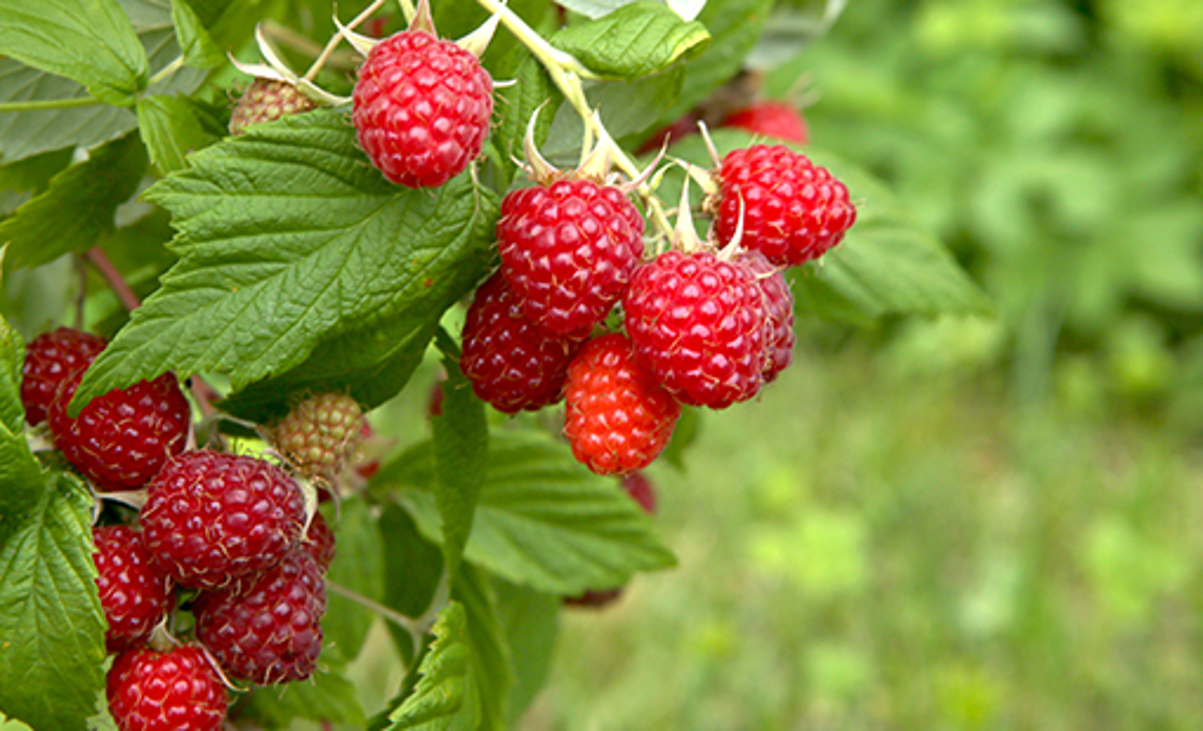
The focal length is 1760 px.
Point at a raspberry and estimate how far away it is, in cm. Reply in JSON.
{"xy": [220, 517], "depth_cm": 22.1}
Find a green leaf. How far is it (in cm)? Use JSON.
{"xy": [296, 255], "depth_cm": 22.7}
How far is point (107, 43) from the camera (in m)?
0.23
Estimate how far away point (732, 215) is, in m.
0.24
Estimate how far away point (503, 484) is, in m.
0.32
